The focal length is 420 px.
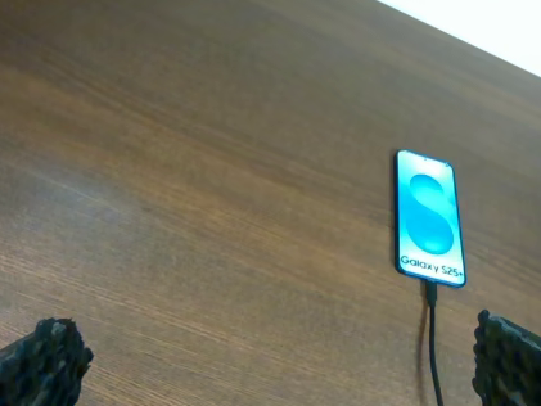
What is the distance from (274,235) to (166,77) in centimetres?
21.4

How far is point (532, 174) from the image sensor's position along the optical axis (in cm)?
54.1

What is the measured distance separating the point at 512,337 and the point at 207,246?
30.5 cm

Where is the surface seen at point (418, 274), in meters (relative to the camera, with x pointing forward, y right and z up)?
(0.406, 0.145, -0.070)

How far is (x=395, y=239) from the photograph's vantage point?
1.401 ft

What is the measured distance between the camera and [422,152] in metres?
0.504

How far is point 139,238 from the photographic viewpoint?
358mm

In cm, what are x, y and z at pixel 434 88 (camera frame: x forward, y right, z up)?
(57.9, 23.3, 16.3)

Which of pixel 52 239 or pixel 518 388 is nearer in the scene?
pixel 518 388

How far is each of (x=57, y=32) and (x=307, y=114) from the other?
0.286 m

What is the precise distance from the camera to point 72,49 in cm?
44.3

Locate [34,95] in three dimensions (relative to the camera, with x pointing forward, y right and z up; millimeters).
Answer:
(402, -226, 103)

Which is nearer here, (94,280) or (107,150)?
(94,280)

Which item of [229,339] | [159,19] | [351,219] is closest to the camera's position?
[229,339]

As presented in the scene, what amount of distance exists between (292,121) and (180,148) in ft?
0.438

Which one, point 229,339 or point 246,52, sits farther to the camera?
point 246,52

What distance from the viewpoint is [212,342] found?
1.086ft

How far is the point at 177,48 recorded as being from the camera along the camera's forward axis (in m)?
0.484

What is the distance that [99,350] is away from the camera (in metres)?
0.308

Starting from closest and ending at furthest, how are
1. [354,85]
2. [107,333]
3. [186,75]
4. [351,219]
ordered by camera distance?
[107,333] < [351,219] < [186,75] < [354,85]

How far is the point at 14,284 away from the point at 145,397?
0.422ft

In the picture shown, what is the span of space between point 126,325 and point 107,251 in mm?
64

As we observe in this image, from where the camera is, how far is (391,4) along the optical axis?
0.662 m
